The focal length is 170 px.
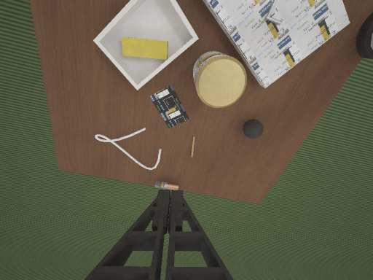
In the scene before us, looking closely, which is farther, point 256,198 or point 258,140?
point 256,198

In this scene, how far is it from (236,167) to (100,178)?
1627 millimetres

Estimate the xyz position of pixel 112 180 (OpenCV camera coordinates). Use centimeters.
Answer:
(-75.2, 41.1, 172.0)

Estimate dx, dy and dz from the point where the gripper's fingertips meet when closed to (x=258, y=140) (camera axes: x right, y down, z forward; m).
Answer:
(0.189, -0.037, 0.300)

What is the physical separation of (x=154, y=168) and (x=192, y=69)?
0.899 ft

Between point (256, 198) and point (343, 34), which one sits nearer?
point (343, 34)

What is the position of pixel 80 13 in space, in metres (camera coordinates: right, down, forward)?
(-0.179, -0.215, 0.288)

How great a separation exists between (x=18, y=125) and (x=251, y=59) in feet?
6.118

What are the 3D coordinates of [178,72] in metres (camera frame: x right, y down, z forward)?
(-0.017, -0.135, 0.338)

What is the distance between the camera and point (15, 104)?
1.309m

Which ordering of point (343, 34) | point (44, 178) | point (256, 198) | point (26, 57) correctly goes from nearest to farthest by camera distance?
point (343, 34), point (256, 198), point (26, 57), point (44, 178)

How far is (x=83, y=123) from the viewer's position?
1.288ft

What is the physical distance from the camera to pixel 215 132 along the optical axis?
408 mm

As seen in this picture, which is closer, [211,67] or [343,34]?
[211,67]

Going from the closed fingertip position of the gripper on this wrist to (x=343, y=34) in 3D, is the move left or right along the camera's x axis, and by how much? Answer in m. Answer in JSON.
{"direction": "right", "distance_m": 0.296}

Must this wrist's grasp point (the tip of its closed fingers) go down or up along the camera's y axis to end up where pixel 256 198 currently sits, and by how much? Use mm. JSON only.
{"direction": "down", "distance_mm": 145}

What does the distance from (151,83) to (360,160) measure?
2170mm

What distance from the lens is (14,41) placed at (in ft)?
3.591

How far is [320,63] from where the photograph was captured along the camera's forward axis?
1.089 ft

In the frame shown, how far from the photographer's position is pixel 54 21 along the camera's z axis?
0.961ft

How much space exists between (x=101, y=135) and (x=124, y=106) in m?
0.096

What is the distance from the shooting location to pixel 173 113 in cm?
38.1

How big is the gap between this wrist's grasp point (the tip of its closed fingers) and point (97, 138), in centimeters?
35.5

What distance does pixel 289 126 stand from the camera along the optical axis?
401 mm

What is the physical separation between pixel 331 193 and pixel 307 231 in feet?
2.323

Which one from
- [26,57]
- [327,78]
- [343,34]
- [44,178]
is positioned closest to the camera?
[343,34]

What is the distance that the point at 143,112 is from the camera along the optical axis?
1.248 ft
